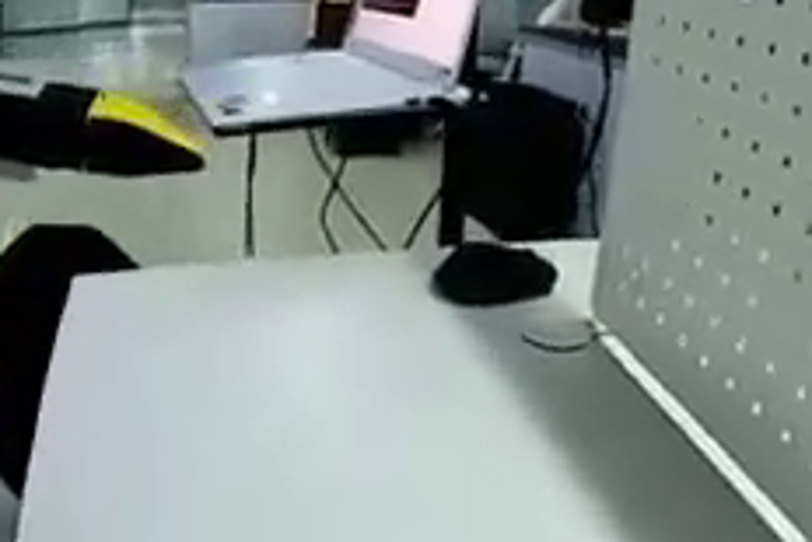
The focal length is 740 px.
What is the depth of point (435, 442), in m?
0.406
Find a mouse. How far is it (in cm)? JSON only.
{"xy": [488, 271], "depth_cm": 59.3}
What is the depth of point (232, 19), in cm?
375.1
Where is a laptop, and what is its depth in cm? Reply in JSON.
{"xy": [404, 50], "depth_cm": 81.8}
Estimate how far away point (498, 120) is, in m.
2.627
